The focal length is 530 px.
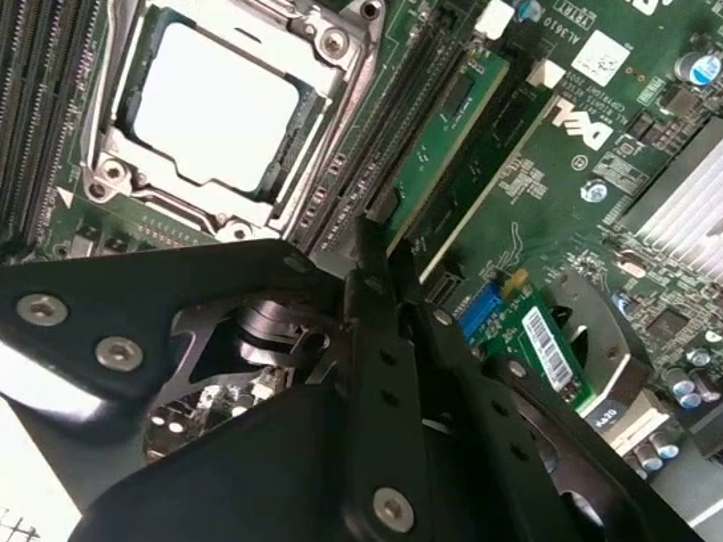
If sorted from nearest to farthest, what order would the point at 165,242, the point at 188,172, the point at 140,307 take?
the point at 140,307 < the point at 188,172 < the point at 165,242

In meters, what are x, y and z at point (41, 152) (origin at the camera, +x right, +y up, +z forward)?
(-0.108, 0.040, 0.172)

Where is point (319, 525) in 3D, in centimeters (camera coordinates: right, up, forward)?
(-0.5, -3.2, 6.6)

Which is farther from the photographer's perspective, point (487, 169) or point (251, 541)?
point (487, 169)

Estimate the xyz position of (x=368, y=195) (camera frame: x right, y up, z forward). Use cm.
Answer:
(0.2, 2.5, 17.8)

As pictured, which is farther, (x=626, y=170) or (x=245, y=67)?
(x=626, y=170)

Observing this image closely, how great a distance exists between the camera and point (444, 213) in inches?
6.56

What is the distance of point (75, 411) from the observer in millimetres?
67

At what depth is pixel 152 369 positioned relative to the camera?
0.07m

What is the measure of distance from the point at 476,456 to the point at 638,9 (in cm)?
13.8

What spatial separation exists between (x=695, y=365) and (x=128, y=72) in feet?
0.77

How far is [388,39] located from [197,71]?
5.8 centimetres

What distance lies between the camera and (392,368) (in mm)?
93

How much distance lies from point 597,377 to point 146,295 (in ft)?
0.36

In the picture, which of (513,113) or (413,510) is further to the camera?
(513,113)

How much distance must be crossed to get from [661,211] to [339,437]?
142 millimetres

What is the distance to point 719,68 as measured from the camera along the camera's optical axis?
0.525ft

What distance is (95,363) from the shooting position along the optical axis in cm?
6.9

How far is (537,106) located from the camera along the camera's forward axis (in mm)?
139

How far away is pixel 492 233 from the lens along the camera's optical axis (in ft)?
0.62

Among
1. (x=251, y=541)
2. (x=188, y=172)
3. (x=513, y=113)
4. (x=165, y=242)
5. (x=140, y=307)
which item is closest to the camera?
(x=251, y=541)

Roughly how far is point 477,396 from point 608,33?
120 mm

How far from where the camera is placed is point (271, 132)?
164 millimetres
